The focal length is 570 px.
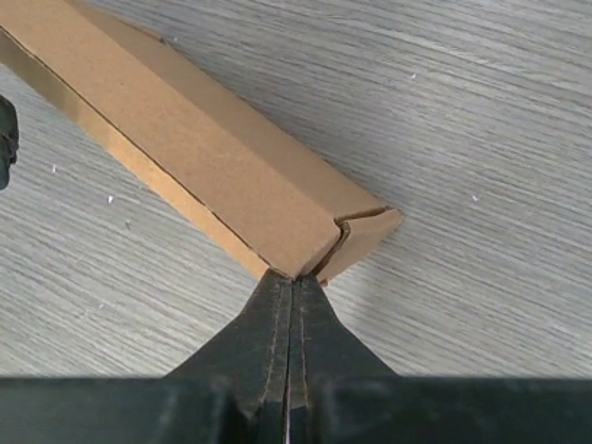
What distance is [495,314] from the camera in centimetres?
21.4

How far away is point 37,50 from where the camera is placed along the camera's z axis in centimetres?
15.5

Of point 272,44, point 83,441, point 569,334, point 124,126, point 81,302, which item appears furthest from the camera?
point 81,302

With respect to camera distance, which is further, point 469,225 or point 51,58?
point 469,225

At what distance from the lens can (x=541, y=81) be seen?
0.208 metres

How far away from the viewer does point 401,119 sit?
0.733 feet

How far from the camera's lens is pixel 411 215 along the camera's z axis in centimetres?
22.3

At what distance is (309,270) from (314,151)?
0.336 feet

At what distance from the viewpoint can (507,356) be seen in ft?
0.700

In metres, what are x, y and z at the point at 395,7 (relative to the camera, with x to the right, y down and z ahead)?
(0.039, -0.085, 0.224)

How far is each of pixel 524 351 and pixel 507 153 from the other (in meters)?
0.075

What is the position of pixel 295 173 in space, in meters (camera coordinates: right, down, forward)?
(0.000, -0.014, 0.162)

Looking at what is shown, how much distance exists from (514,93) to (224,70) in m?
0.119

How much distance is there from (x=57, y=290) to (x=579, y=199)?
0.231 metres

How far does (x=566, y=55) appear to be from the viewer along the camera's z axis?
0.206 meters

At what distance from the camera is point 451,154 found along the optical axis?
0.716 ft

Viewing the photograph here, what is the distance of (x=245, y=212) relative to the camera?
0.140m

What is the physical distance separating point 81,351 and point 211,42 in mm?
154

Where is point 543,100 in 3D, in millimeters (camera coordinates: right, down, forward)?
(92, -45, 208)

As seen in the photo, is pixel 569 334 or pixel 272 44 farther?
pixel 272 44

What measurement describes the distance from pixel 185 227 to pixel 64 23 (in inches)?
4.22

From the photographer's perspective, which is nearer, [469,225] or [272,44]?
[469,225]

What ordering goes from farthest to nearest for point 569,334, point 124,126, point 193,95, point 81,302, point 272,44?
point 81,302, point 272,44, point 569,334, point 193,95, point 124,126
